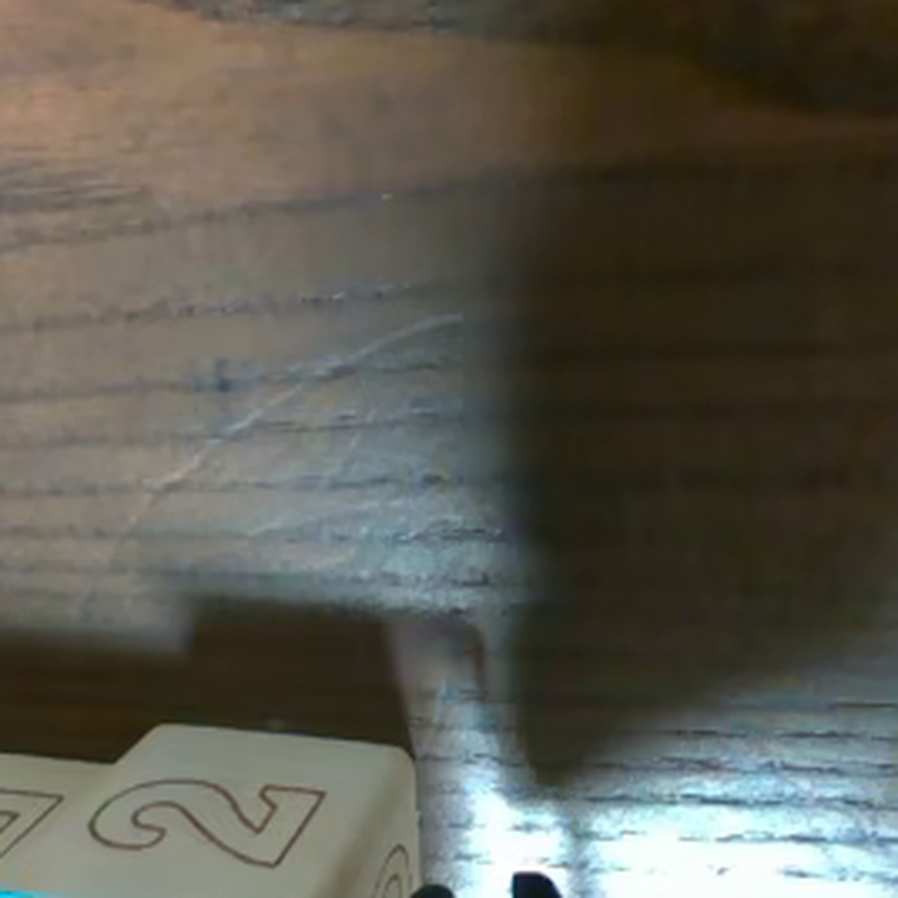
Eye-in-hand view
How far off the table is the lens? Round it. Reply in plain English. The camera is at 0.09 m.
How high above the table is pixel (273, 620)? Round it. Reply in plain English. It's 0.00 m up.
